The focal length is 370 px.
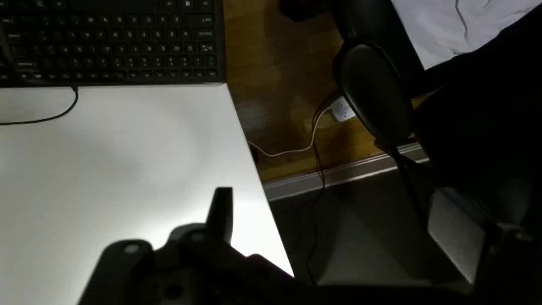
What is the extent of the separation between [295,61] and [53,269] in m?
0.962

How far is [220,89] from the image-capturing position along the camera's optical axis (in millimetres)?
579

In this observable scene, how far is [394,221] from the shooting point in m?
1.311

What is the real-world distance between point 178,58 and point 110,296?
0.484 meters

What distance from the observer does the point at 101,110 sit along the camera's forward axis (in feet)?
1.900

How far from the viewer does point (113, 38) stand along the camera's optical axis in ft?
1.655

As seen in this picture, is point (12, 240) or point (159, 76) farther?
point (12, 240)

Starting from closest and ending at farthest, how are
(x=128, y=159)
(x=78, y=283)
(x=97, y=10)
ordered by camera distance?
(x=97, y=10)
(x=128, y=159)
(x=78, y=283)

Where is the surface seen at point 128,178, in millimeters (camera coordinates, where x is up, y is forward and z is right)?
(-46, 657, -257)

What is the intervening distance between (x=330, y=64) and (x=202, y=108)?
84.2 centimetres

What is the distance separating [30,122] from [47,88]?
64 mm

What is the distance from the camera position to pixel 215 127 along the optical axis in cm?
61.6

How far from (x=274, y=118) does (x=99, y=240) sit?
84.9 cm

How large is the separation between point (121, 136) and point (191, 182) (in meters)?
0.147

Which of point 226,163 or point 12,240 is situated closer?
point 226,163

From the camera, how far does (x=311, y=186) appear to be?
155.0cm

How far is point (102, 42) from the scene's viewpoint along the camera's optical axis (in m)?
0.509

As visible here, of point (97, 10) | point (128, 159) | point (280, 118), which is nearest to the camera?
point (97, 10)

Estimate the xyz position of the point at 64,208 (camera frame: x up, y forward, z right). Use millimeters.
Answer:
(-105, 682, -390)

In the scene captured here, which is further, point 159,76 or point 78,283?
point 78,283

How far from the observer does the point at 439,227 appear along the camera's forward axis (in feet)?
0.498

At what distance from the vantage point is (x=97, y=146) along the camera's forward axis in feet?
2.018

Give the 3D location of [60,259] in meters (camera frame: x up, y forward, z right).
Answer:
(-0.225, 0.759, -0.444)
